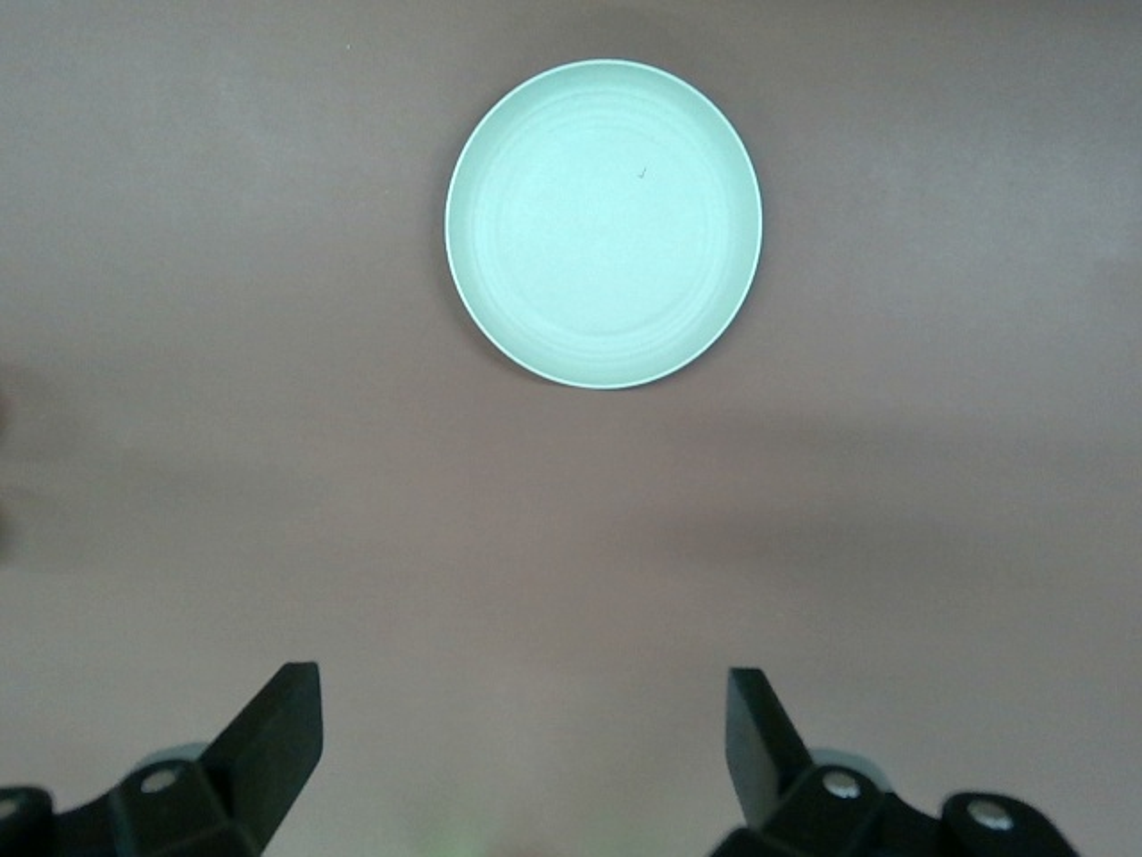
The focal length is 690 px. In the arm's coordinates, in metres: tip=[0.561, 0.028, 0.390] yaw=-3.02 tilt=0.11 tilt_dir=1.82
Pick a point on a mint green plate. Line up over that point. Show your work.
Mint green plate: at (604, 213)
Going straight down, the gripper lands at: (549, 396)
Offset right in the picture ≈ 0.043 m
Offset up in the picture ≈ 0.137 m
Picture right, in the arm's axes = (cos(yaw), sin(yaw)) = (cos(-3.02), sin(-3.02)) = (-0.993, -0.121)
Picture up, in the arm's axes = (-sin(yaw), cos(yaw)) = (0.121, -0.993)
Move = offset right · picture right + offset up · picture up = 0.043 · (-0.993, -0.121) + 0.137 · (0.121, -0.993) = (-0.026, -0.141) m
New position = tip + move = (0.561, 0.028) + (-0.026, -0.141) = (0.535, -0.113) m
Distance to move = √((-0.026)² + (-0.141)²) = 0.143 m
Lined up already (within 0.02 m)? 0.143 ≥ 0.02, so no
